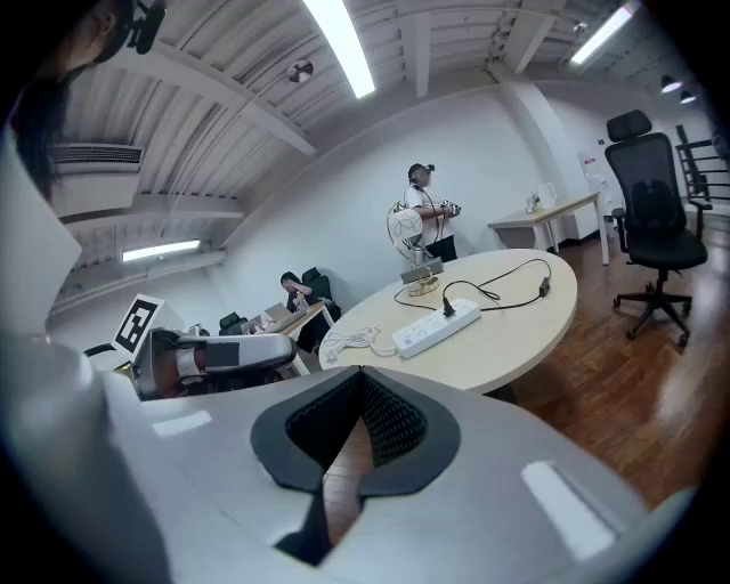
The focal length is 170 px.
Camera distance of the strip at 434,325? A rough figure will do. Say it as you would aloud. Fifteen inches.
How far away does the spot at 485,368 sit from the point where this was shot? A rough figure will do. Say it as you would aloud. Nine inches.
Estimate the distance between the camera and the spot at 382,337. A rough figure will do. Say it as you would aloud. Twenty inches.
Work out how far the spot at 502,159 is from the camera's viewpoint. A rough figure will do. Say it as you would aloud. Sixty-two inches.
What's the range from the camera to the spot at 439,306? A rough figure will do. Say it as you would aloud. Twenty-one inches.
